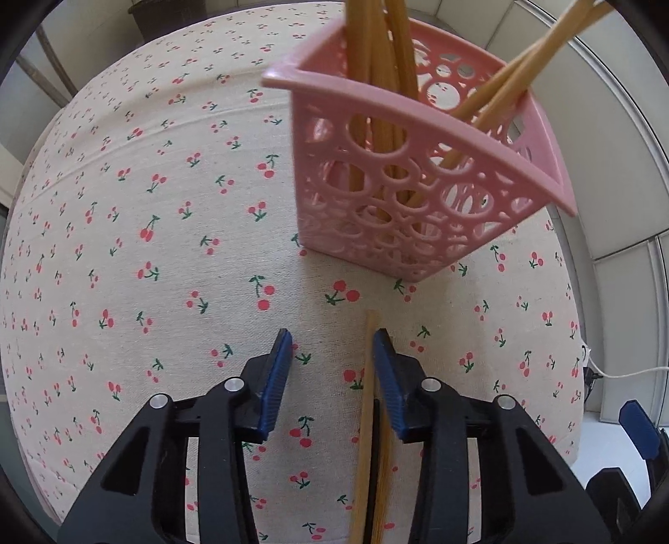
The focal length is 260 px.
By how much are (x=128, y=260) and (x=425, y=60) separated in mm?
194

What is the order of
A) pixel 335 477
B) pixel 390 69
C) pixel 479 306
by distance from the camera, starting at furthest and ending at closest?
pixel 479 306
pixel 335 477
pixel 390 69

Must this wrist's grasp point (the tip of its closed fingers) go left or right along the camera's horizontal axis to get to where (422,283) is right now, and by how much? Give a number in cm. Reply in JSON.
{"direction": "right", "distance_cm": 5.0}

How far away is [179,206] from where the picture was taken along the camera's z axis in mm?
136

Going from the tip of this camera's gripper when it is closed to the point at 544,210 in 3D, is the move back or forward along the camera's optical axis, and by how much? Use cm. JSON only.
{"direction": "forward", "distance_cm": 3.6}

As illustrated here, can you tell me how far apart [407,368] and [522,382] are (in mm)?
118

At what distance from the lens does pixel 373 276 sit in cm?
13.8

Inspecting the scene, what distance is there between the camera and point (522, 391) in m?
0.130

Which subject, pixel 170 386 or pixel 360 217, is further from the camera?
pixel 170 386

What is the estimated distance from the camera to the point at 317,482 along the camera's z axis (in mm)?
109

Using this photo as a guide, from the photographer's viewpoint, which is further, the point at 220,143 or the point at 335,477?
the point at 220,143

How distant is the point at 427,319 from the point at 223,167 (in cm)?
15.5

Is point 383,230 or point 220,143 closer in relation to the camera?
point 383,230

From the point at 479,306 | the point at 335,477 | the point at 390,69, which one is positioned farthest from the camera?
the point at 479,306

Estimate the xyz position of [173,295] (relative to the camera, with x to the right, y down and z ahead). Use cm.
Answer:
(-9.0, 1.2, 12.4)

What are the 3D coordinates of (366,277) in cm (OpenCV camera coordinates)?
(1.7, 0.2, 13.7)

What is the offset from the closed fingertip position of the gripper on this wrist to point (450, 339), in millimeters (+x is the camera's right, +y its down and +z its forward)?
(67, 3, 4)

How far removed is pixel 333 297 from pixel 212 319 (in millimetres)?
66

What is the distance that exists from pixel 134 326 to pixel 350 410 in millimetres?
133

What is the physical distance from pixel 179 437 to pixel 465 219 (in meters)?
0.113

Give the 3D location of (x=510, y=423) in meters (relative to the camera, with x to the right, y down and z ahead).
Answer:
(0.054, 0.046, 0.055)

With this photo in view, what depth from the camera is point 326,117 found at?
0.049m

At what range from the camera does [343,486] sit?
4.30 inches

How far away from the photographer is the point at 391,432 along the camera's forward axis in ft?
0.386

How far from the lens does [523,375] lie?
132 millimetres

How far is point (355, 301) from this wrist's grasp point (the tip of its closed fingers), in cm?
2.3

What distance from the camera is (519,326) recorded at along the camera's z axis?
14.0cm
